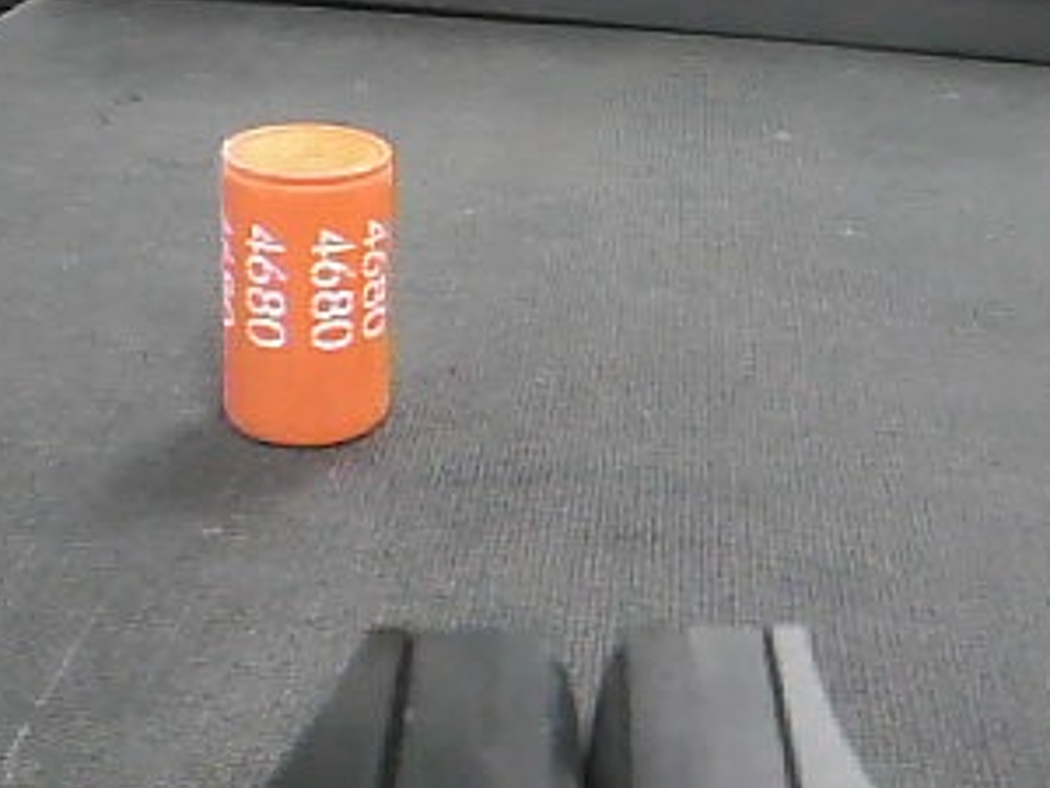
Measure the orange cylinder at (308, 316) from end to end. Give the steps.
Actual span: about 8.5 cm
Opposite edges: (308, 124), (308, 443)
Span in the image = 443 - 124 = 319 px
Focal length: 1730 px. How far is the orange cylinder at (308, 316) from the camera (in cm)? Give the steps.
Depth = focal length * actual span / span in the image = 1730 * 8.5 / 319 = 46.1 cm
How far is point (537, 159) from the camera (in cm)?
70.8
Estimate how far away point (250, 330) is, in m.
0.452
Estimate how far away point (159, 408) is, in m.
0.480
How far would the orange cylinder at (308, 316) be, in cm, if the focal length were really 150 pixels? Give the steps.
Depth = focal length * actual span / span in the image = 150 * 8.5 / 319 = 4.0 cm
